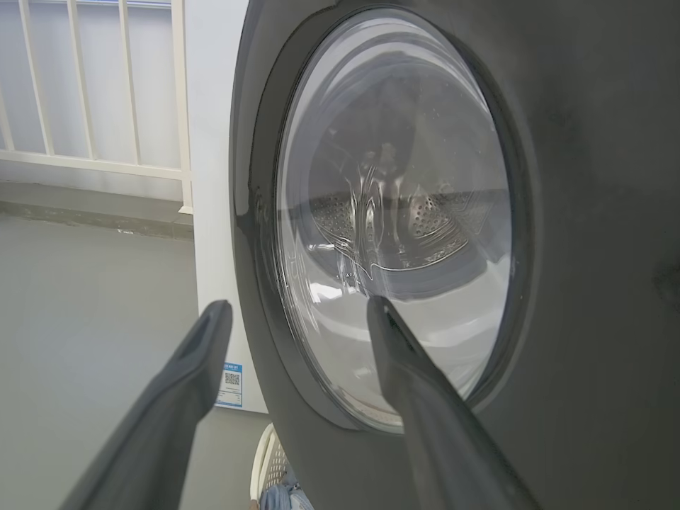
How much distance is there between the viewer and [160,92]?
3.462 ft

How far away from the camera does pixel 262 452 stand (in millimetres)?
430

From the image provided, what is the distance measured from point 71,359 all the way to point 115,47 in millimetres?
914

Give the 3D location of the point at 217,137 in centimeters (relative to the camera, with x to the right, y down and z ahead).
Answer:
(-14.5, -13.9, 40.2)

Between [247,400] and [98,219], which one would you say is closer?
[247,400]

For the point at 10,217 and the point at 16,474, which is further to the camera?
the point at 10,217

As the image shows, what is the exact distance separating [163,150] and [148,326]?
650mm

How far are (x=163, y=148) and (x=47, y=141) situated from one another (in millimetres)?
418

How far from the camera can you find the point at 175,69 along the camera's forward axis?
1013mm

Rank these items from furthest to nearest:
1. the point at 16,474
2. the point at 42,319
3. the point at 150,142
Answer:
the point at 150,142, the point at 42,319, the point at 16,474

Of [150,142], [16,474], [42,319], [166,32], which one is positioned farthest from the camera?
[150,142]

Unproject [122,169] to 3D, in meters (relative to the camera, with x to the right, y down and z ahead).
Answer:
(-0.771, -0.302, 1.174)

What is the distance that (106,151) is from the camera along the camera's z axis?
114.8 centimetres

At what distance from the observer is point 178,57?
0.973 metres

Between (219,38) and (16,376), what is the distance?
0.728 metres

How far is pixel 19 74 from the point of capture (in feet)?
3.297

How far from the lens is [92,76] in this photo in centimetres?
102.5

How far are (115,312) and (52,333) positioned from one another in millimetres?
137

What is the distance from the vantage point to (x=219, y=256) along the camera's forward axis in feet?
1.577

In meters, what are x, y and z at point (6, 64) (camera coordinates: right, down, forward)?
(-1.073, -0.614, 0.989)

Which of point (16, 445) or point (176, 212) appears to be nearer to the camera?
point (16, 445)

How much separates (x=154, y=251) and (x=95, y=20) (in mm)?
718

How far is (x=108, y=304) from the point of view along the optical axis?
85.1cm
